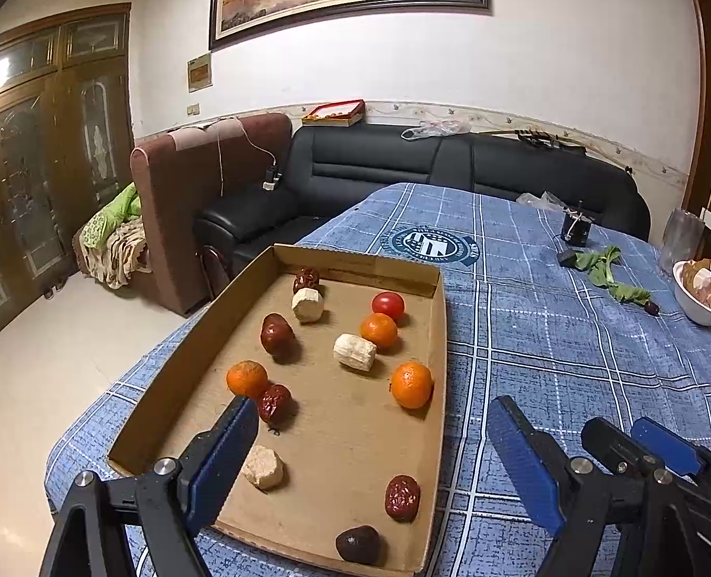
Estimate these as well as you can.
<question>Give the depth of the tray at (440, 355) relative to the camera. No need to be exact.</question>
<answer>10 in</answer>
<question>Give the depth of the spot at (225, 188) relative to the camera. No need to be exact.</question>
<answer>59 in</answer>
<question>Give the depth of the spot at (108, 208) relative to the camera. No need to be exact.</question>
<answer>66 in</answer>
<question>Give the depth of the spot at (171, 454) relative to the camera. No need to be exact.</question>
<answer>7 in</answer>
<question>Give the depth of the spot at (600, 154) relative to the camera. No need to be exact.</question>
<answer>44 in</answer>
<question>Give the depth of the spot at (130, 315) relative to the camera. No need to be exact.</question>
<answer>63 in</answer>
